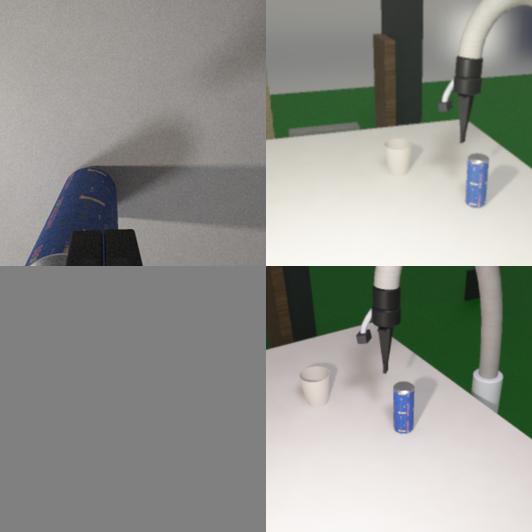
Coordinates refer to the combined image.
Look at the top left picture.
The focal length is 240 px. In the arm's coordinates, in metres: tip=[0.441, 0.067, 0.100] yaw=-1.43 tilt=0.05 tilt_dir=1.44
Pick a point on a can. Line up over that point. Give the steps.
Can: pixel (69, 215)
Where the gripper would land: (109, 140)
Offset right in the picture ≈ -0.023 m
Offset up in the picture ≈ -0.026 m
Picture right, in the arm's axes = (cos(yaw), sin(yaw)) = (cos(-1.43), sin(-1.43)) = (0.140, -0.990)
Picture up, in the arm's axes = (-sin(yaw), cos(yaw)) = (0.990, 0.140)
Move = offset right · picture right + offset up · picture up = -0.023 · (0.140, -0.990) + (-0.026) · (0.990, 0.140) = (-0.029, 0.019) m
Target = tip + move = (0.441, 0.067) + (-0.029, 0.019) = (0.412, 0.086) m
Distance to move = √((-0.029)² + 0.019²) = 0.035 m
Lined up before moving (within 0.02 m)? 0.035 ≥ 0.02, so no
